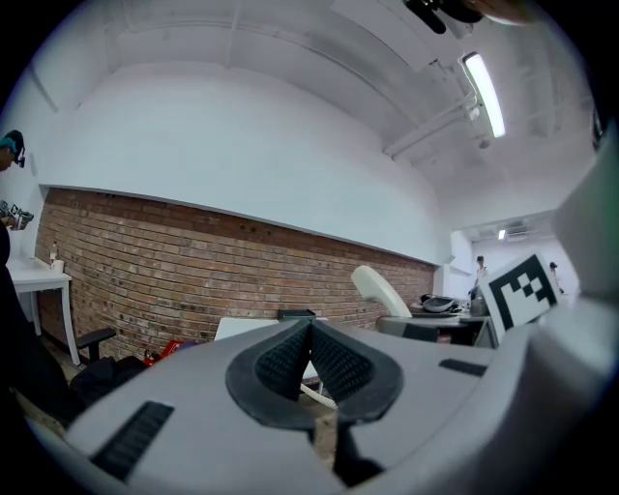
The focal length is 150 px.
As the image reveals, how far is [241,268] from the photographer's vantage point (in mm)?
924

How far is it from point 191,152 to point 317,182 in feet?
3.055

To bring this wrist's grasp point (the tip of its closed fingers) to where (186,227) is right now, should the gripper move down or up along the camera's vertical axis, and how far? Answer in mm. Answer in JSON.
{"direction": "up", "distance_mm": 184}

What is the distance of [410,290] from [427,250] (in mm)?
682

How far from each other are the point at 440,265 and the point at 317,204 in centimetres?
272.8

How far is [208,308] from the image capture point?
0.796 metres

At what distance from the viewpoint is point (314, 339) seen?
3.86 inches

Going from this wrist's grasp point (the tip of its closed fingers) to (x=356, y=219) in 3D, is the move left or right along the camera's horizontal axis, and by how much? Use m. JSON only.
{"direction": "right", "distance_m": 0.406}

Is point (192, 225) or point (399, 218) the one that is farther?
point (399, 218)

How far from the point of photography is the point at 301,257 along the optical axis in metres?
1.125

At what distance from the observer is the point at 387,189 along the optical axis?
1.541m

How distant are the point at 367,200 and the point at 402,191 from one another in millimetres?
868

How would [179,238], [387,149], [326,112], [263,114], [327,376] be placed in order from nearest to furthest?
1. [327,376]
2. [179,238]
3. [263,114]
4. [326,112]
5. [387,149]

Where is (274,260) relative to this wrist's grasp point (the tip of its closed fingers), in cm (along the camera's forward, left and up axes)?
(92.1, 26.1, -4.0)

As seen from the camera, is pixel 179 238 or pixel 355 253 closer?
pixel 179 238

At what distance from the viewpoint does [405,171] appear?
1885 millimetres

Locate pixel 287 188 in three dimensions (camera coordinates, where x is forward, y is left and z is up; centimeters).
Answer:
(97.4, 15.1, 41.9)

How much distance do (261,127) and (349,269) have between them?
1.427m

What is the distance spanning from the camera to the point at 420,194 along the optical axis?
2026mm

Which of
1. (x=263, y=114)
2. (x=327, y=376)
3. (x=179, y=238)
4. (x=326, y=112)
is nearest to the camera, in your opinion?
(x=327, y=376)

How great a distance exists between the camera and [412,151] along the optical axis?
1894mm

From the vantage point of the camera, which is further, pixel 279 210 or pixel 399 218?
pixel 399 218

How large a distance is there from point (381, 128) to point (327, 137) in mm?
1150

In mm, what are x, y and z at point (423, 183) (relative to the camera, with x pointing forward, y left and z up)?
(2205, -2141, 1215)

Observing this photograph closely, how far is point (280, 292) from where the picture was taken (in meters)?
1.023

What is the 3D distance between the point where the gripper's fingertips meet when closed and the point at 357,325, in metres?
1.474

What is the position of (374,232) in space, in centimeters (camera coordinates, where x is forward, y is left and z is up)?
(133.7, -63.3, 14.6)
